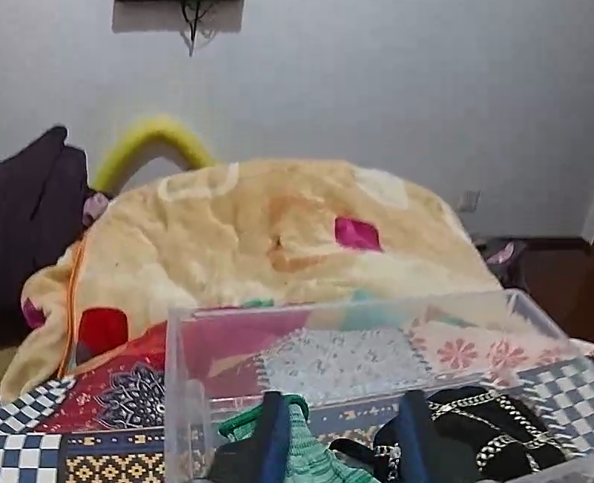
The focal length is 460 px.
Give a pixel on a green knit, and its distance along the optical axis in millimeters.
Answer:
(339, 478), 220 millimeters

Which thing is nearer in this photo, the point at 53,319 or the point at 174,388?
the point at 174,388

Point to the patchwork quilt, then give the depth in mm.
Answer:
[12,472], 229 mm

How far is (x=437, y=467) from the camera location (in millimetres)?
81

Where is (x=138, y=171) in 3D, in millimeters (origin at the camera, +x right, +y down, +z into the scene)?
(-546, -248, 1492)

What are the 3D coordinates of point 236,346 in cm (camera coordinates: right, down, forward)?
(-4.1, 6.8, 29.1)

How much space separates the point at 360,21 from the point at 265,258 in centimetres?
109.3

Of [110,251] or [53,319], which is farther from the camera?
[110,251]

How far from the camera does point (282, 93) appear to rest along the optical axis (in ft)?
4.944

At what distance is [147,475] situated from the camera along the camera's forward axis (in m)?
0.245

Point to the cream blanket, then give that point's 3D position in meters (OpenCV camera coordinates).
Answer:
(256, 234), at (-0.067, -0.012, 0.764)

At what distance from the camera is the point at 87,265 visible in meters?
0.663

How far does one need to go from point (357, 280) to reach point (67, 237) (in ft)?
1.654

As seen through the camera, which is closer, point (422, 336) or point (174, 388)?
point (174, 388)

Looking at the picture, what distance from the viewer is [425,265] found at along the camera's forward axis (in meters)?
0.744

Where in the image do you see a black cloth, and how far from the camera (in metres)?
(494, 434), 0.220 metres

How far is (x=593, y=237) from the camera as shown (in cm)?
213.4

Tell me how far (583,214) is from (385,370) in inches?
92.39

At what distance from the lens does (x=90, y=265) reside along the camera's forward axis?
66.3 centimetres

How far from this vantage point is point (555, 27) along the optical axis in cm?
157.7

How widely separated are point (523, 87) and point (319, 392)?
71.85 inches
